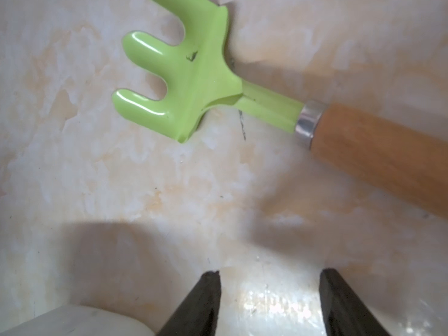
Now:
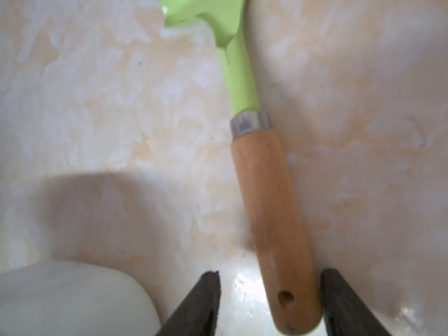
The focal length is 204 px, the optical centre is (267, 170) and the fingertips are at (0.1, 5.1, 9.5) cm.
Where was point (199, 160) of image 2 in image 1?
[209, 217]
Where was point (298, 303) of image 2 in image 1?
out of view
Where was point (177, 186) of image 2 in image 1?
[189, 240]
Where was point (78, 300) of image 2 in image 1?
out of view
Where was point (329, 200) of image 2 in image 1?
[336, 263]
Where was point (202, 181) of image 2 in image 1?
[212, 237]
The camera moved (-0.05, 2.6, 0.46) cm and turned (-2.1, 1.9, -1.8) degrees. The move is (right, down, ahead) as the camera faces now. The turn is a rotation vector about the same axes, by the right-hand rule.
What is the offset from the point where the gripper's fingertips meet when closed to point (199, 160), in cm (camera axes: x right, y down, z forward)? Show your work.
In image 1: (209, 217)
Lens distortion: small, but non-square pixels can throw off triangulation
Estimated depth ≈ 11.9 cm
Right of the camera = (x − centre x) × depth / focal length = (199 − 267) × 11.9 / 204 = -4.0 cm
Down from the camera = (y − centre y) × depth / focal length = (160 − 170) × 11.9 / 204 = -0.6 cm
Offset = (right, down, depth) − fingertips = (-4.0, -0.6, 11.9) − (0.1, 5.1, 9.5) = (-4.1, -5.7, 2.4) cm
Is that point where the fingertips would close? no
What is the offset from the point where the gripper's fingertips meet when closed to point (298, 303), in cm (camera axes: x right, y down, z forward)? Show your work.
In image 1: out of view, so can't triangulate
Estimated depth ≈ 8.4 cm
Right of the camera ≈ 1.3 cm
Down from the camera ≈ 5.1 cm
Offset = (right, down, depth) − fingertips = (1.3, 5.1, 8.4) − (0.1, 5.1, 9.5) = (1.2, 0.0, -1.1) cm
Is that point where the fingertips would close? yes
